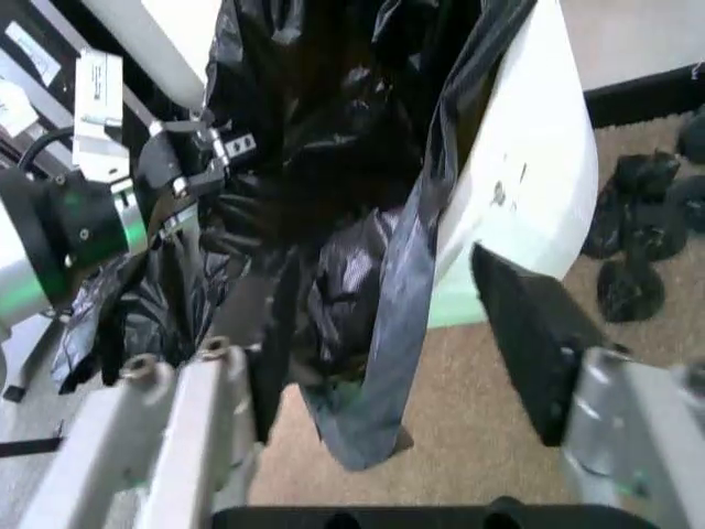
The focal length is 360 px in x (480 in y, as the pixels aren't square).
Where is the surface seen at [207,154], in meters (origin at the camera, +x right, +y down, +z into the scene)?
(-0.104, -0.061, 0.264)

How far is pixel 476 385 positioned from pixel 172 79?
107.5cm

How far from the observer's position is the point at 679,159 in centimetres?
44.4

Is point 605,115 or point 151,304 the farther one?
point 151,304

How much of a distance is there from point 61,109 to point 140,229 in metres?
0.969

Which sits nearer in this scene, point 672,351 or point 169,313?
point 672,351

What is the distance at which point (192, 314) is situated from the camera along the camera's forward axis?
2.779 ft

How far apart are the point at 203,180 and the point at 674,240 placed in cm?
50.7

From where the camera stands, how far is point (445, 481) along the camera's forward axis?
441 millimetres

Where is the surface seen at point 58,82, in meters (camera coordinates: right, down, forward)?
(-0.757, -0.357, 0.930)

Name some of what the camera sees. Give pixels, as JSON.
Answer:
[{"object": "bag", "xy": [380, 353]}]

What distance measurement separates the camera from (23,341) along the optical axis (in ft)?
4.459

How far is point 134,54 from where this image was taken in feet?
3.466

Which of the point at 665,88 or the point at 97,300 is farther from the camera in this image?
the point at 97,300

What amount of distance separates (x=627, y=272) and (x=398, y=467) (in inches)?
13.26

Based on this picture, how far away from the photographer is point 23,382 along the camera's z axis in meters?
1.363

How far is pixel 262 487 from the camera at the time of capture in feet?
1.915

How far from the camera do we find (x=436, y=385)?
1.645ft
